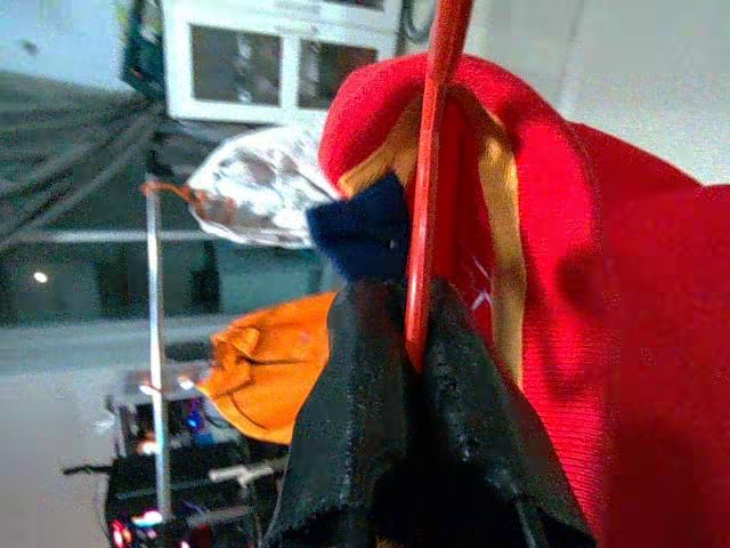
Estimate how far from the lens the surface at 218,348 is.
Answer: 0.985 metres.
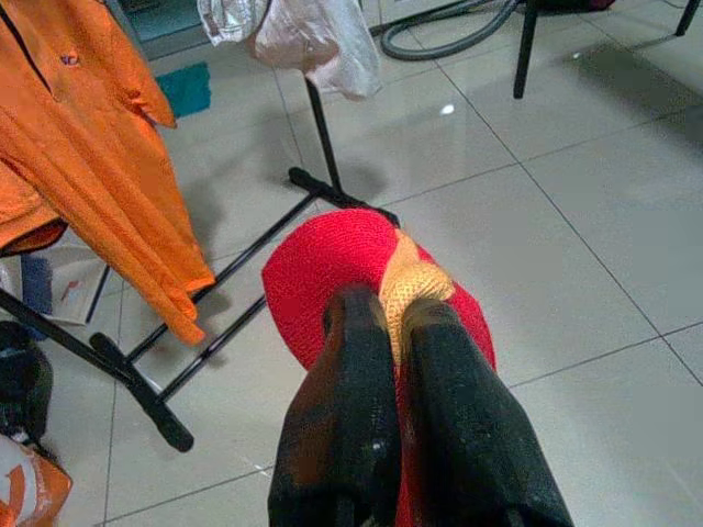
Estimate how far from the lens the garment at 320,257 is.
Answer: 0.111 metres.
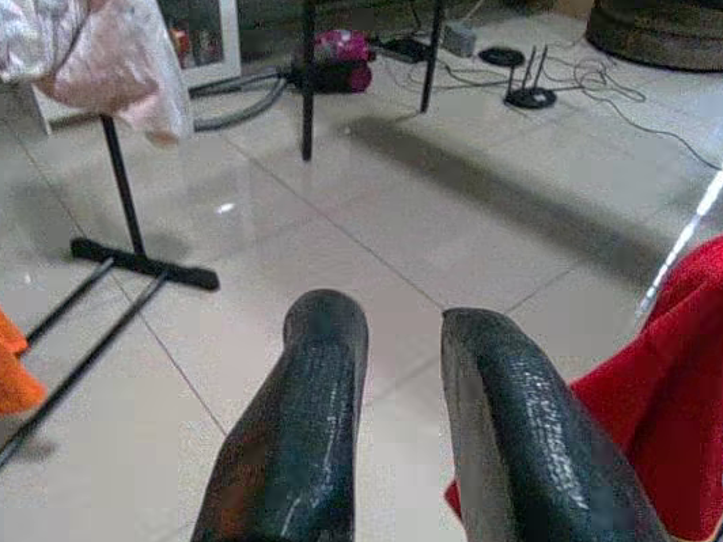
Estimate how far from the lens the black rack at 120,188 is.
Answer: 1.055 metres.
